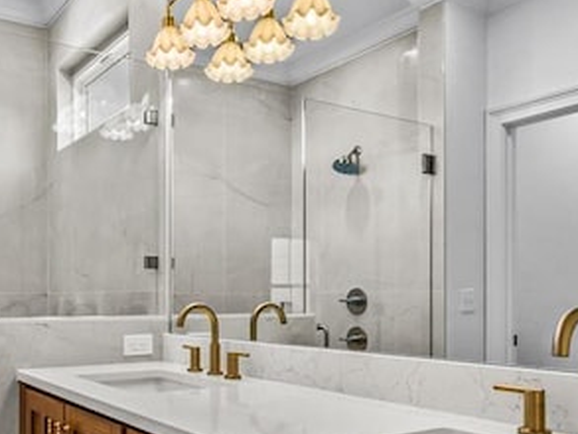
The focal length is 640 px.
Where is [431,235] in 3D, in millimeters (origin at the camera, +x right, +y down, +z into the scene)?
(298, 47, 1460)

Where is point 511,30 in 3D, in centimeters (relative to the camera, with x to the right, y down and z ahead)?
(40, -34, 132)

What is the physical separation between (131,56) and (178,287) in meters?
0.95

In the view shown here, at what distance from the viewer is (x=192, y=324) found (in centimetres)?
220

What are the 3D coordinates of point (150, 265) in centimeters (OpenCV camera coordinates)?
(-52, 18, 233)

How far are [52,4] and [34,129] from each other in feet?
2.88

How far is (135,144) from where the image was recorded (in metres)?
2.45

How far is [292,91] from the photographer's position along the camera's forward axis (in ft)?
6.16

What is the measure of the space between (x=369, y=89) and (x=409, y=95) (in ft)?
0.50

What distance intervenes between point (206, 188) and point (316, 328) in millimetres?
682

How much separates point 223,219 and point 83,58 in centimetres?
102

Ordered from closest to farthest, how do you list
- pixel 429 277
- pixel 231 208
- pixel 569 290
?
pixel 569 290
pixel 429 277
pixel 231 208

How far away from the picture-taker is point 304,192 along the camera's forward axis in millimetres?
1872

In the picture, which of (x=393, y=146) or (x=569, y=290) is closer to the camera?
(x=569, y=290)

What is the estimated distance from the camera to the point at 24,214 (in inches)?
92.0

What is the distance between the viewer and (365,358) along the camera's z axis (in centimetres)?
157

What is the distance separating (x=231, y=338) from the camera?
2.02 m

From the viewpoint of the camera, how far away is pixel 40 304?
2.21 m

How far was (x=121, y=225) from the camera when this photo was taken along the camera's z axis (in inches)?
94.9

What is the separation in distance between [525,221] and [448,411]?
1.34 ft

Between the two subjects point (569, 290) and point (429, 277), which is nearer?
point (569, 290)

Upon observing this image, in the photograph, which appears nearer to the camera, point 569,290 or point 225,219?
point 569,290

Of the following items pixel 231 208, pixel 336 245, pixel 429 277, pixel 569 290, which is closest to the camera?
pixel 569 290
